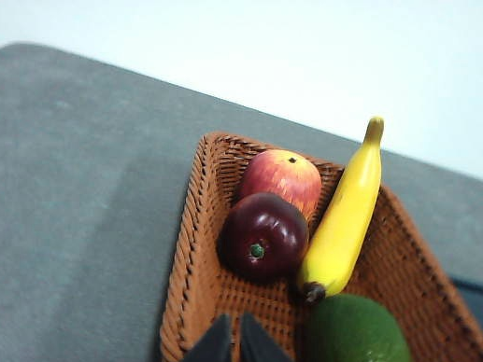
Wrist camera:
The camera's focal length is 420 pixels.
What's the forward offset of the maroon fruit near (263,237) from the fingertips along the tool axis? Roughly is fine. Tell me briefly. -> Looks like 17 cm.
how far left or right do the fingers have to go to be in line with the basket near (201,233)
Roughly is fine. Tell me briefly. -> About 2 cm to the left, I think.
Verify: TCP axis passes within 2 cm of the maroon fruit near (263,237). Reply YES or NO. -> NO
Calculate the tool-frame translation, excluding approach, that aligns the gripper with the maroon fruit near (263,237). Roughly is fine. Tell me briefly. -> You'd move 2 cm to the right and 4 cm down.
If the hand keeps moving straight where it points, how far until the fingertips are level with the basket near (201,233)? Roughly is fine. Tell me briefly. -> 13 cm in the pointing direction.
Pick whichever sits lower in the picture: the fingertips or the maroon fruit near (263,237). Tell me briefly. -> The fingertips are lower in the picture.
